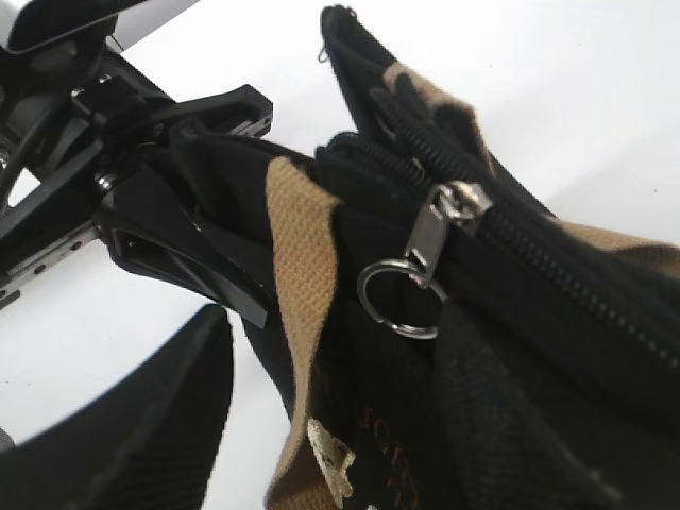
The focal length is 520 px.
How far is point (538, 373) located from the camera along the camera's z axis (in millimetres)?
87

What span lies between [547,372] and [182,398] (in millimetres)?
61

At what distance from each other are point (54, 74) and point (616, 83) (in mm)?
322

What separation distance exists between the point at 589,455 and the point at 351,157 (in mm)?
88

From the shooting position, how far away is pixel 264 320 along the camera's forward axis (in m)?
0.200

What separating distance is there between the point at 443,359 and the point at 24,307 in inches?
18.42

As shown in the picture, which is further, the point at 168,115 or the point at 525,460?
the point at 168,115

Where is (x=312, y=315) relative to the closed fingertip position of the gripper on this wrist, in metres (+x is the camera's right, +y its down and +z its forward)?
(-0.008, -0.001, 0.037)

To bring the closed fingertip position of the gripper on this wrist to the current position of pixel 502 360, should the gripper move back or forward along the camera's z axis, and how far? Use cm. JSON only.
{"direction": "back", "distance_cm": 3.1}

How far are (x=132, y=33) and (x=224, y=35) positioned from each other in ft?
0.632

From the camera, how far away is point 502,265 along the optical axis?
0.105 m

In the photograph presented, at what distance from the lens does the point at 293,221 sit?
0.152 metres

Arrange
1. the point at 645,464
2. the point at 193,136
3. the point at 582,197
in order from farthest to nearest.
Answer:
the point at 582,197 → the point at 193,136 → the point at 645,464

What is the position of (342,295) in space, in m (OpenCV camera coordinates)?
(0.000, 0.018, 0.155)

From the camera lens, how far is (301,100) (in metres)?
0.462

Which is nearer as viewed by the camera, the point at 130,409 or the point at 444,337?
the point at 130,409

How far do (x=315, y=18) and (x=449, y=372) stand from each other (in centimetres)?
48.8

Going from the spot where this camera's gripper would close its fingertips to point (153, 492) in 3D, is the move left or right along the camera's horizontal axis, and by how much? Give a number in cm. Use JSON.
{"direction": "left", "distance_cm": 2.5}

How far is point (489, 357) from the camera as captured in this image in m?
0.091

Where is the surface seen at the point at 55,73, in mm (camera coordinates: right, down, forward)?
(-116, -65, 212)

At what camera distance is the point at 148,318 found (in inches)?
15.54

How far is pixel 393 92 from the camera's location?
0.133m

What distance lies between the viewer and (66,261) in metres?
0.479

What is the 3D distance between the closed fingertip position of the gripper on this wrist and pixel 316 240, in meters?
0.037

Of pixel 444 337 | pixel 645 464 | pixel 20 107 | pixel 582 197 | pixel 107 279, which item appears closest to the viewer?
pixel 645 464

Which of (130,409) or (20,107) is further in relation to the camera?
(20,107)

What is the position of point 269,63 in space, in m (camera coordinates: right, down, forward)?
(-0.072, -0.171, 0.518)
